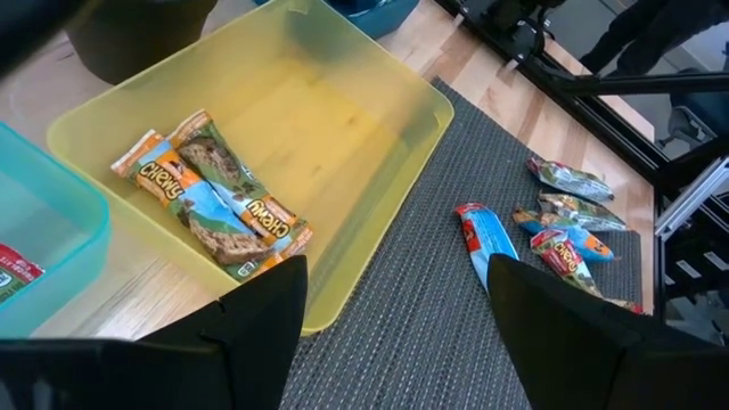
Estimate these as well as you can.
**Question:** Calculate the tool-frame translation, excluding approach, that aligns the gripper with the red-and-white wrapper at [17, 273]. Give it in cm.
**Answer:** left 20.4 cm, then down 4.8 cm

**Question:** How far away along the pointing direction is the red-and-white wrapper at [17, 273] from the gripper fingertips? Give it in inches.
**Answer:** 3.2 in

